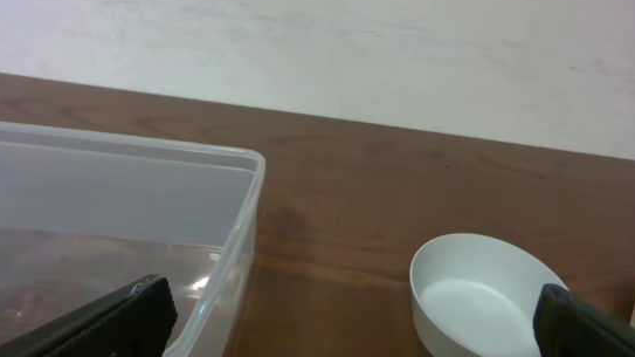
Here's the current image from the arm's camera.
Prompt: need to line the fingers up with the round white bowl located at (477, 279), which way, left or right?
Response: Right.

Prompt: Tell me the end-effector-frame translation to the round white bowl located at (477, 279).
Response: Right 11.2 cm; down 15.1 cm; forward 19.1 cm.

